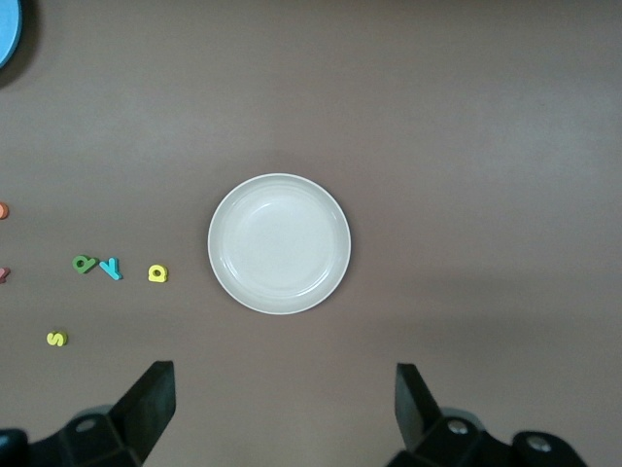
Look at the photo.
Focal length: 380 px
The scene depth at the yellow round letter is 552 mm.
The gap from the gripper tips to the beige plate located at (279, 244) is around 383 mm.
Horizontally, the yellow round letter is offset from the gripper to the left.
